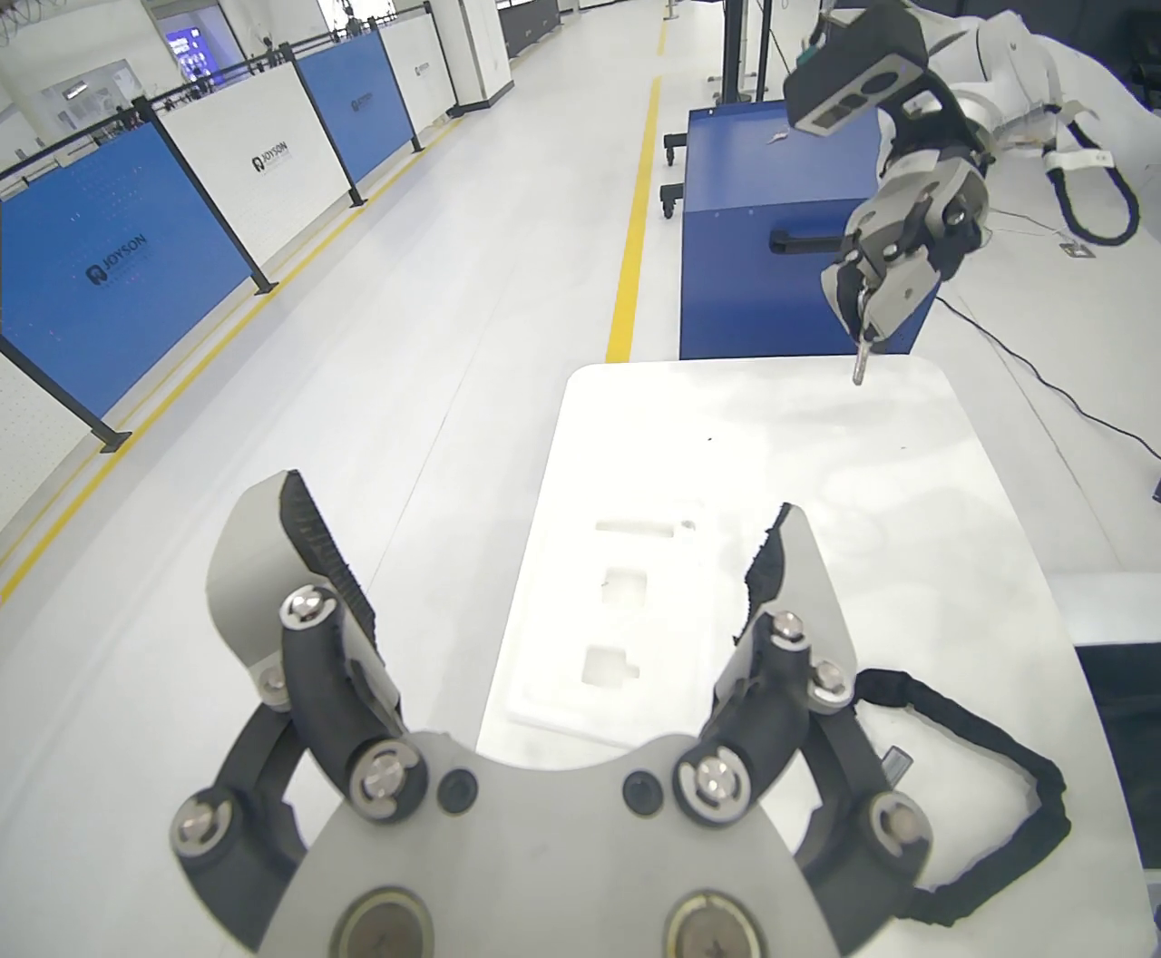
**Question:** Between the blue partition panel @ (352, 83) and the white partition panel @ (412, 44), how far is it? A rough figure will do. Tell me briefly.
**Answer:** Approximately 52 inches.

